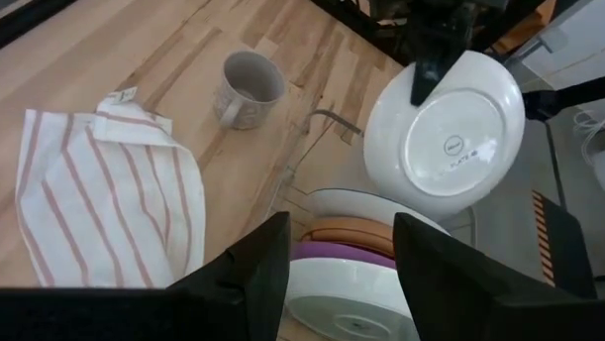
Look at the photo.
What is the Euclidean distance between pixel (323, 9) and pixel (123, 146)? (Unit: metres)
~0.65 m
Please tell me whether pixel (123, 146) or pixel (581, 265) is farther from the camera.
Pixel (581, 265)
What's the depth to pixel (436, 31)? (Unit: metres)
~0.34 m
Based on this photo, what's the distance between pixel (436, 31) and pixel (90, 81)? (Unit: metres)
~0.49 m
Compute the depth of pixel (90, 81) in camera coordinates. (Unit: metres)
~0.48 m
What's the camera's distance to pixel (163, 244)? (Unit: metres)
~0.38 m
For this photo, is pixel (559, 116) or pixel (323, 9) closer to the camera?
Pixel (323, 9)
